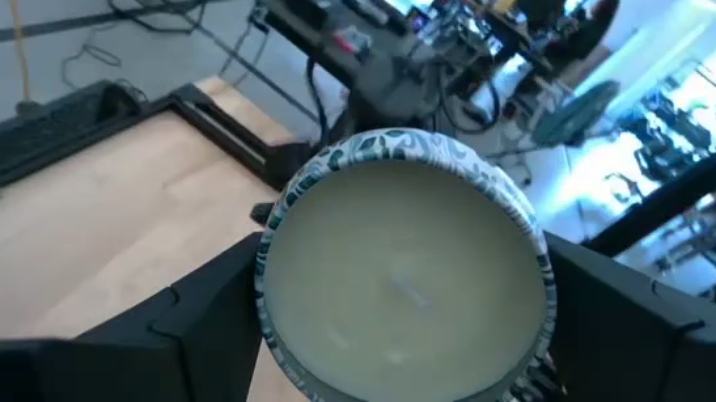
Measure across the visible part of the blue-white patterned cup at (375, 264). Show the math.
Real size ≈ 5.9 cm
Opposite edges: (255, 264), (550, 264)
Size in the image = 550 - 255 = 295 px
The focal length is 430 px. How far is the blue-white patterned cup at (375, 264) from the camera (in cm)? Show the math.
Distance from the camera = focal length · real size / size in the image = 430 · 5.9 / 295 = 8.6 cm
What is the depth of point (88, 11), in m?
2.23
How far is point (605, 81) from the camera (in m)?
3.48
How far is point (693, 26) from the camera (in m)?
3.98
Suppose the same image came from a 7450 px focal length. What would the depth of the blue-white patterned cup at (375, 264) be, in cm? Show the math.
Distance from the camera = focal length · real size / size in the image = 7450 · 5.9 / 295 = 149.0 cm
